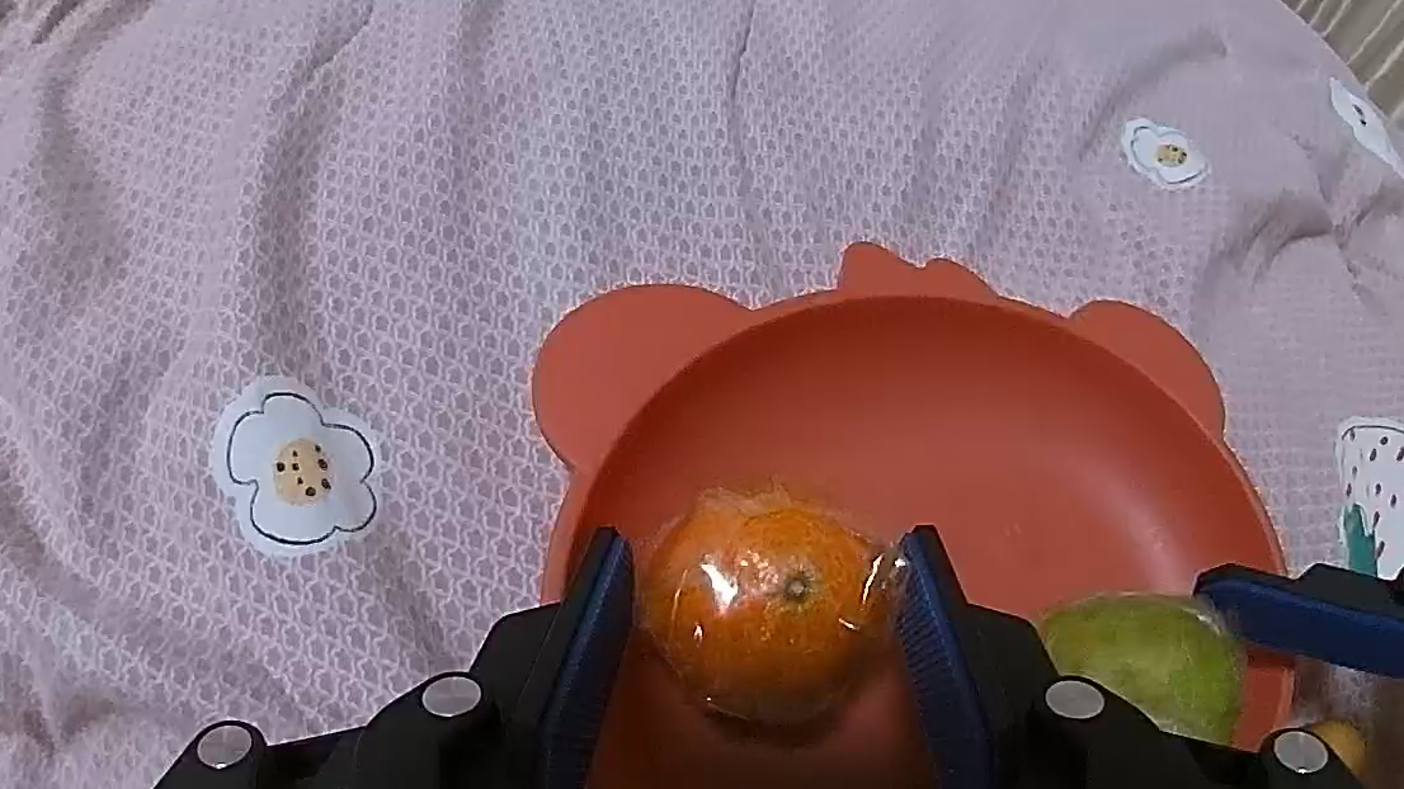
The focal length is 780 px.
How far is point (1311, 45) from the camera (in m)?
0.36
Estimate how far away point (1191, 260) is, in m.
0.20
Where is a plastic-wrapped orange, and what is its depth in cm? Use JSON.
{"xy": [764, 627], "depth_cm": 10.4}
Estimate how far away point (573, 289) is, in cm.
16.4
